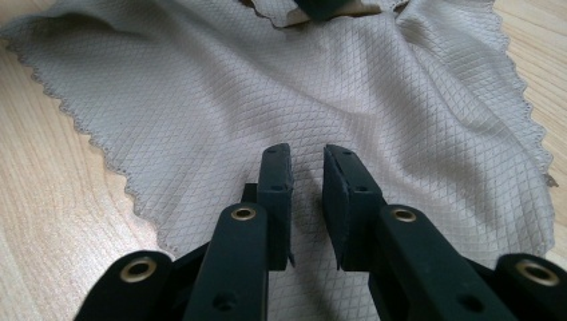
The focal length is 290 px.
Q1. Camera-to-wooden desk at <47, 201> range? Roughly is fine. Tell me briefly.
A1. Maybe 11cm.

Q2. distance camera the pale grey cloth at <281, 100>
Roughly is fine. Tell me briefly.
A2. 13cm, roughly.

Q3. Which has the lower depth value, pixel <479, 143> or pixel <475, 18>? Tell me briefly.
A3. Pixel <479, 143>, by the look of it.

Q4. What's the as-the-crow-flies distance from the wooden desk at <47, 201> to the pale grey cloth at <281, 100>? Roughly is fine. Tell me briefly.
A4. roughly 10cm

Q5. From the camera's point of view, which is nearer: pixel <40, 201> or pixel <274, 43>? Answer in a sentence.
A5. Pretty sure it's pixel <40, 201>.

